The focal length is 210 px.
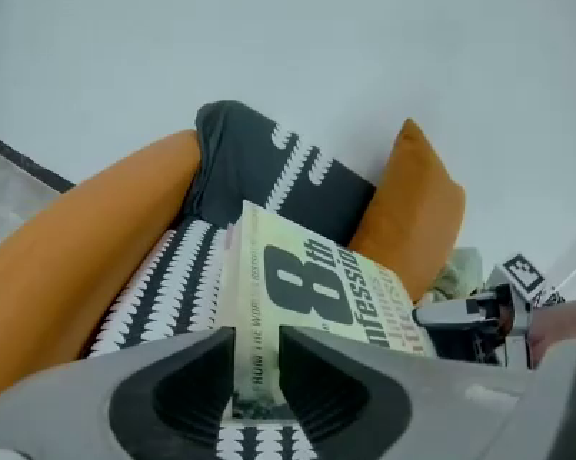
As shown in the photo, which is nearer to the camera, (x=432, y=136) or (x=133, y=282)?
(x=133, y=282)

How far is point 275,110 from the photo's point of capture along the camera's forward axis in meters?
0.523

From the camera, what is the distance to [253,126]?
49.9cm

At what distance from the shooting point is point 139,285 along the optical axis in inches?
12.56

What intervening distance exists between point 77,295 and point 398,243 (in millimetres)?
578

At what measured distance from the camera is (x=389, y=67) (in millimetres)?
459

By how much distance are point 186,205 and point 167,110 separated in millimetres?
281

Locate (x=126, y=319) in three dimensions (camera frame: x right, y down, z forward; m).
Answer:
(-0.244, 0.141, 0.265)

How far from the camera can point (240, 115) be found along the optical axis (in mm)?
488

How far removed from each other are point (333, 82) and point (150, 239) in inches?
22.25

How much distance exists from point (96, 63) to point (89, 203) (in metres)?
0.579

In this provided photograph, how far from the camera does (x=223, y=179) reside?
51.7cm

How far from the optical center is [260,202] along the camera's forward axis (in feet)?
1.833

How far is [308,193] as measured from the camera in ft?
1.889

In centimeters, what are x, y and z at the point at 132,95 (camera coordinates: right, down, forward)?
(-43.2, -38.5, 45.4)

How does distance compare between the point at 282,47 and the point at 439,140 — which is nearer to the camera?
the point at 282,47

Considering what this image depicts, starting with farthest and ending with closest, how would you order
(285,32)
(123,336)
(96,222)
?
1. (285,32)
2. (123,336)
3. (96,222)

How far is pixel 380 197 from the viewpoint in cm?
50.8

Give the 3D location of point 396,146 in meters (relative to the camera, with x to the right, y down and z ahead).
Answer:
(0.274, -0.206, 0.495)

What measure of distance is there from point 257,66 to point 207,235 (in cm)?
44.9

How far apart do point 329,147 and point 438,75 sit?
1.242 ft

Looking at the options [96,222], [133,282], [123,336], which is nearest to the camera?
[96,222]
